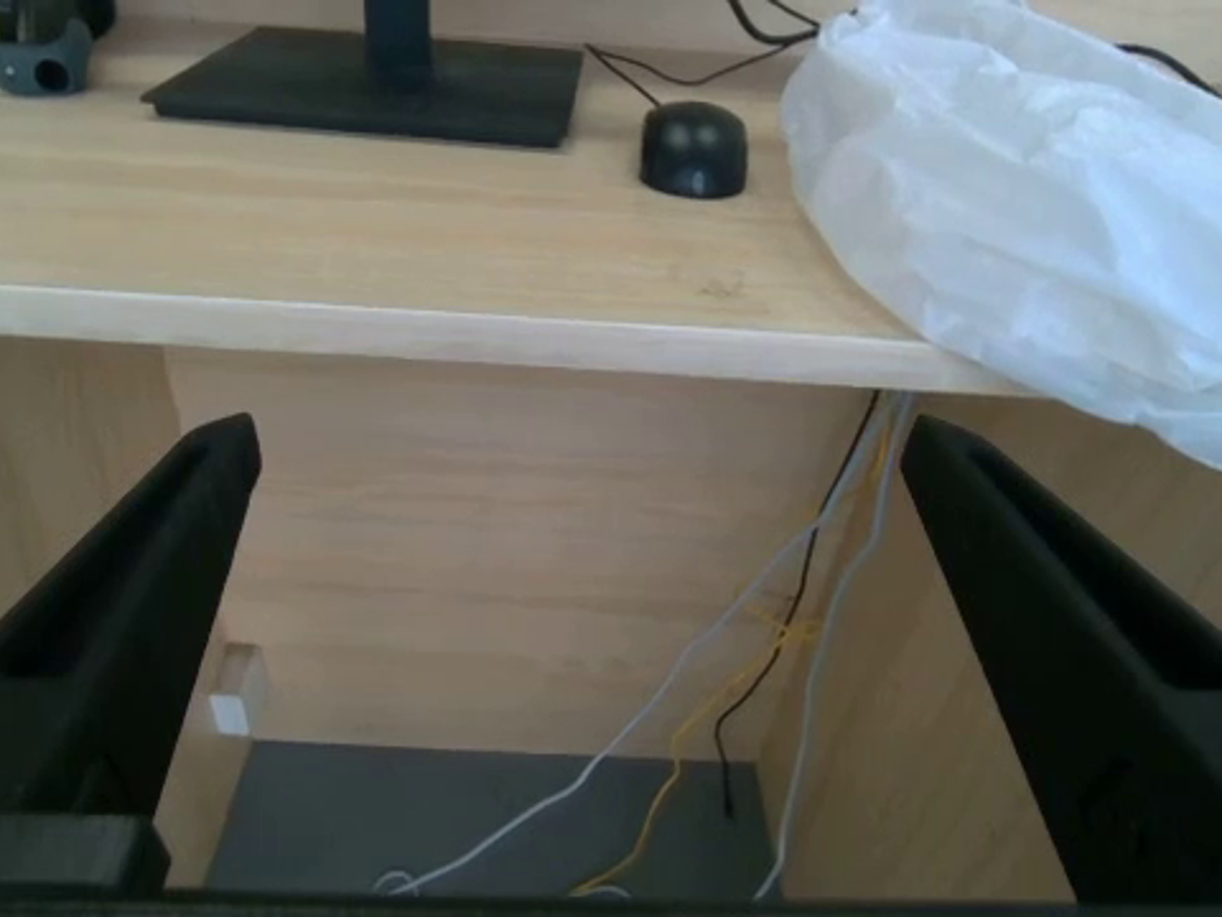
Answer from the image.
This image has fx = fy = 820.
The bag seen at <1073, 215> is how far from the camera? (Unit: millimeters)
236 mm
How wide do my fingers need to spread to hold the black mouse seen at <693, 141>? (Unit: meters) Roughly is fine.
0.05 m
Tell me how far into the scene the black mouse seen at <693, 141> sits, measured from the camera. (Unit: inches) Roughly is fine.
15 in
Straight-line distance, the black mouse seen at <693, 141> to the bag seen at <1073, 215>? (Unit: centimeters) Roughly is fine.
19 cm
